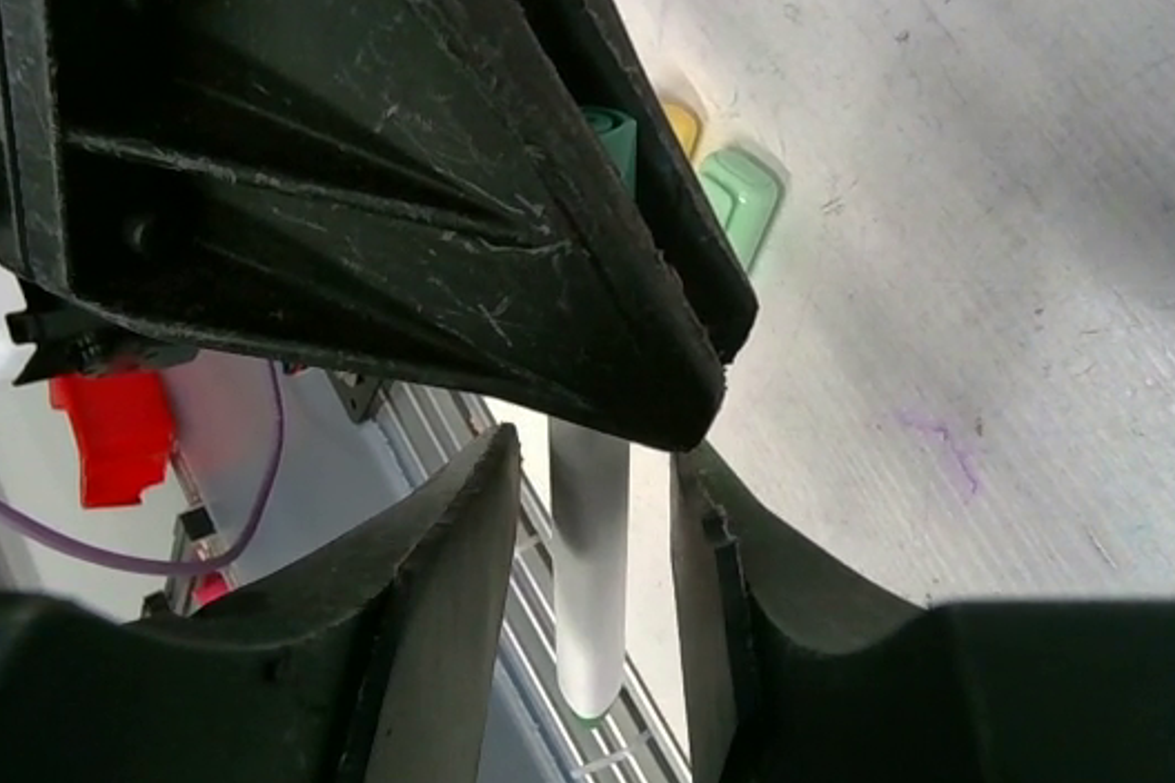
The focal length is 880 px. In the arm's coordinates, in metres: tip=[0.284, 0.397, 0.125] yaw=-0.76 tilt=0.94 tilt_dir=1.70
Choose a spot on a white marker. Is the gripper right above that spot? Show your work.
White marker: at (588, 461)
Where the gripper would land: (913, 315)
Gap right in the picture ≈ 0.008 m (as if seen from straight overhead; perspective puts the point's pixel left of the landing spot)
Gap up in the picture ≈ 0.003 m
Picture right, in the arm's axes = (cos(yaw), sin(yaw)) = (cos(-0.76), sin(-0.76)) = (0.725, -0.689)
Picture up, in the arm's axes = (-sin(yaw), cos(yaw)) = (0.689, 0.725)
Move = gap right · picture right + gap up · picture up = 0.008 · (0.725, -0.689) + 0.003 · (0.689, 0.725) = (0.008, -0.003) m
Target = tip + move = (0.284, 0.397) + (0.008, -0.003) = (0.292, 0.394) m
Distance to move = √(0.008² + (-0.003)²) = 0.009 m
Lined up (within 0.02 m)? 0.009 < 0.02, so yes
